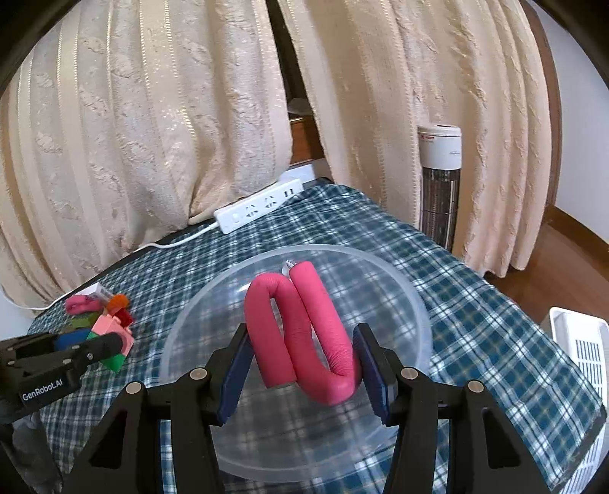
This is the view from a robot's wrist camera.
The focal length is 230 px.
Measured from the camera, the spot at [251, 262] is 262 millimetres away.
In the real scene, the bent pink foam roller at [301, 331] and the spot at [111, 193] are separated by 569 millimetres, point to point.
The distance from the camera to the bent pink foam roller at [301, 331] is 109 millimetres.
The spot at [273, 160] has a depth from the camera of 392 millimetres.
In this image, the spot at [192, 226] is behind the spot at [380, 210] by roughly 131 millimetres.
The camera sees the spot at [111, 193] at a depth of 388 millimetres.
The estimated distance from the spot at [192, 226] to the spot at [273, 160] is 246 millimetres.
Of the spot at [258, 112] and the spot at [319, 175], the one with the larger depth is the spot at [319, 175].
